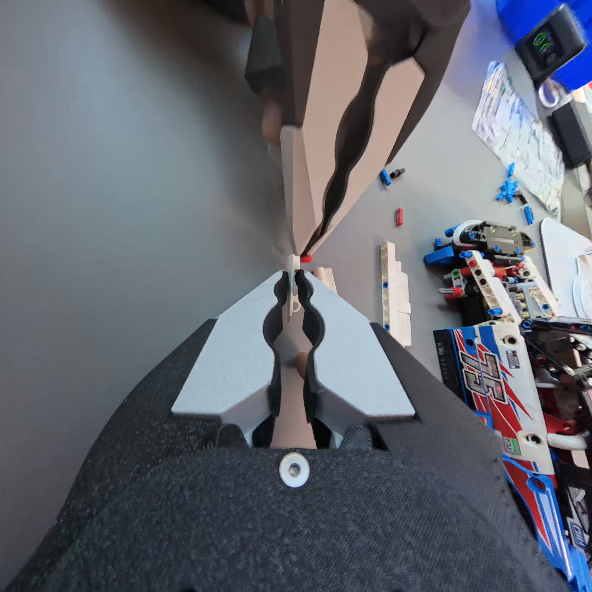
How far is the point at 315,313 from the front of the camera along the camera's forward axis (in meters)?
0.100

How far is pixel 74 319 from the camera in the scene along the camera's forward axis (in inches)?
4.35

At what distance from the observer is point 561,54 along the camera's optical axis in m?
0.381

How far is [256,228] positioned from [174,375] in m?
0.107

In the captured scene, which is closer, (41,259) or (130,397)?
(130,397)

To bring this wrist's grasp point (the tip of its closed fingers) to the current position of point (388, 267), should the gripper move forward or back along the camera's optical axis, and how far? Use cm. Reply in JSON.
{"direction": "forward", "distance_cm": 3.6}

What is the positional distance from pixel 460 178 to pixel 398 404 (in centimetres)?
29.7

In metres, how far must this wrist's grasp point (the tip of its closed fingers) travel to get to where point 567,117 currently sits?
0.586

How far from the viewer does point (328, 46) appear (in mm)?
93

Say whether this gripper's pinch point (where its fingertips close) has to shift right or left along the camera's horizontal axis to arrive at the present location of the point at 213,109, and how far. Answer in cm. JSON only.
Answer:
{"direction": "left", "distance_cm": 5.3}

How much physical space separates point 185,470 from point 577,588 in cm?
25.4

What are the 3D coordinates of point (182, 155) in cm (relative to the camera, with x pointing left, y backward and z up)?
(6.6, -14.5, 8.2)

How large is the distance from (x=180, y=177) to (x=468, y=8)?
0.525ft

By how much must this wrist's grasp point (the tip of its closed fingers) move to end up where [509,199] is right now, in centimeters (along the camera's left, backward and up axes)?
(-25.8, -14.8, 10.2)

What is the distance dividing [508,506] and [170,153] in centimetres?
19.2

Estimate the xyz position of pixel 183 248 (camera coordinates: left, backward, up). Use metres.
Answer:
(0.061, -0.136, 0.026)

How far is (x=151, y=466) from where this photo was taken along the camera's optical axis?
0.053m

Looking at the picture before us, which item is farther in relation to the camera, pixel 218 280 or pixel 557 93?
pixel 557 93

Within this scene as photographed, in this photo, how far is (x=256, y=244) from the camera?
15.5 cm

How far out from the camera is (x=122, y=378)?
0.373 feet

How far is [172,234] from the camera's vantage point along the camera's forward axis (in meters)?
0.135

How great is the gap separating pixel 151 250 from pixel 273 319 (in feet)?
0.261

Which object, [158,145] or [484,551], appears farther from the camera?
[158,145]

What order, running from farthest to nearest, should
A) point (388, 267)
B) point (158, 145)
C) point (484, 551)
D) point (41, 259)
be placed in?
point (388, 267)
point (158, 145)
point (41, 259)
point (484, 551)

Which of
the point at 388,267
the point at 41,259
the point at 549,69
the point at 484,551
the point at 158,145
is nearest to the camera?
the point at 484,551

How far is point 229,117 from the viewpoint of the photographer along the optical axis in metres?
0.163

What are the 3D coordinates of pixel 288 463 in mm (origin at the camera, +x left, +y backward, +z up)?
(2, -52, -35)
